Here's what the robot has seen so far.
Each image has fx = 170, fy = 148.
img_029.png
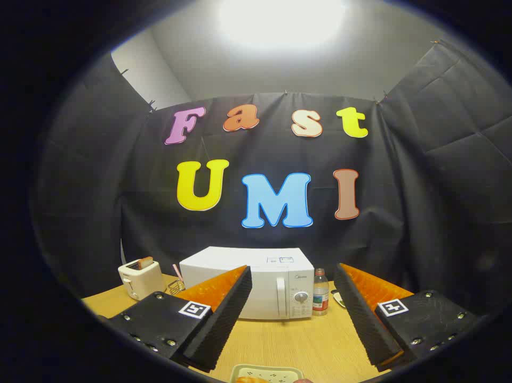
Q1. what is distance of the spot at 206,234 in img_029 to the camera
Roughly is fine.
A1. 85 centimeters

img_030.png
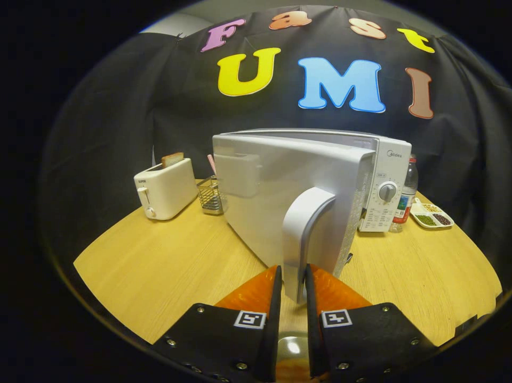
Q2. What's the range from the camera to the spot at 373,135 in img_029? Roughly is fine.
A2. 79 centimeters

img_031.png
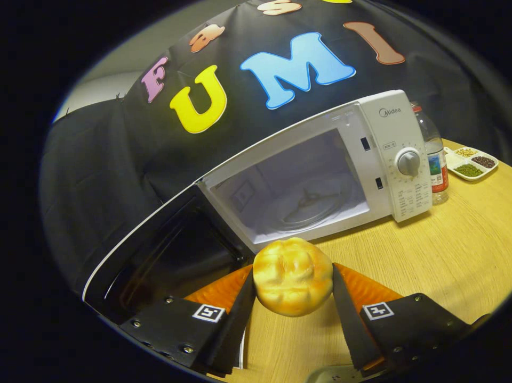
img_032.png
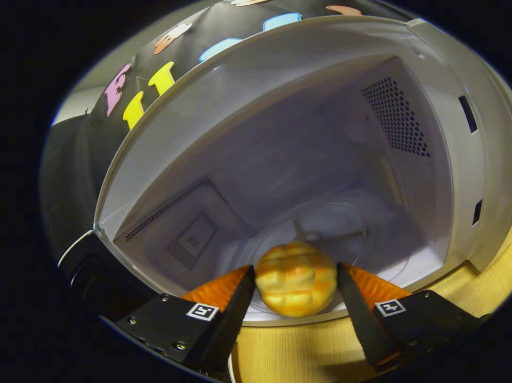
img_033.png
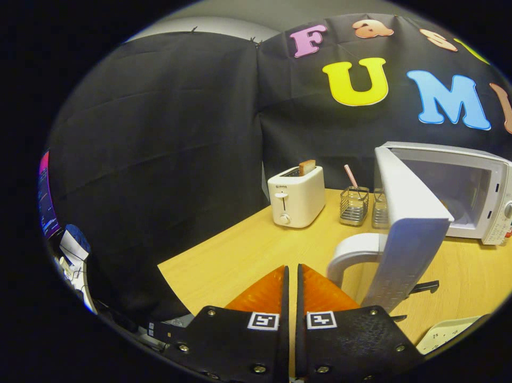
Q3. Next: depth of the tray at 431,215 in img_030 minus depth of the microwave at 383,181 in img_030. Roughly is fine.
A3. 5 centimeters

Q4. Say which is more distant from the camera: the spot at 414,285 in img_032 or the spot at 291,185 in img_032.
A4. the spot at 291,185 in img_032

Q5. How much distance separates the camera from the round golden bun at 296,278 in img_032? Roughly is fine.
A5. 10 centimeters

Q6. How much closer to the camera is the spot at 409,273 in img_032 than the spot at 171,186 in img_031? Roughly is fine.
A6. 79 centimeters

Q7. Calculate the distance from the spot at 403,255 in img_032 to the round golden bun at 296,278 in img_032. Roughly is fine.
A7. 11 centimeters

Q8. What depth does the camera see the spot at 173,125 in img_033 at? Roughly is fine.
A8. 68 centimeters

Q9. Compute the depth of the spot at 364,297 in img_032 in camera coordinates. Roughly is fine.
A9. 7 centimeters

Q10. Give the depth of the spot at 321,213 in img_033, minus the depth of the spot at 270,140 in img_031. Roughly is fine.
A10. 32 centimeters

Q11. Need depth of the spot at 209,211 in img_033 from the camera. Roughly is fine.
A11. 85 centimeters

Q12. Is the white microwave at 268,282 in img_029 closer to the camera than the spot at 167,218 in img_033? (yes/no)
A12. yes

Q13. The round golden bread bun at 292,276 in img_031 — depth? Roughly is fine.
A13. 11 centimeters

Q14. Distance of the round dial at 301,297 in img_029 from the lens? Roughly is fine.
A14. 39 centimeters

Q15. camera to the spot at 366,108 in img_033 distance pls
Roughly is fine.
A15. 55 centimeters

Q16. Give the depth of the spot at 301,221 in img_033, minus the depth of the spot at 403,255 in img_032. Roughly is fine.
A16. 36 centimeters

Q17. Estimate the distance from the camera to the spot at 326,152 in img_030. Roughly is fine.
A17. 11 centimeters

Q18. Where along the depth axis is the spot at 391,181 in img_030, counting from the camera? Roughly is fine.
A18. 26 centimeters

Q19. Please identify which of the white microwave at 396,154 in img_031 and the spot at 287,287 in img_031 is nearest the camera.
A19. the spot at 287,287 in img_031

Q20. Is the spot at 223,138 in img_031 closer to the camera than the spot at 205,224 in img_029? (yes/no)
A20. yes

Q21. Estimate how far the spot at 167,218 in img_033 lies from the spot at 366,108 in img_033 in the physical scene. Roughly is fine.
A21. 102 centimeters

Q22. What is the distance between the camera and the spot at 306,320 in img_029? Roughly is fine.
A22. 38 centimeters

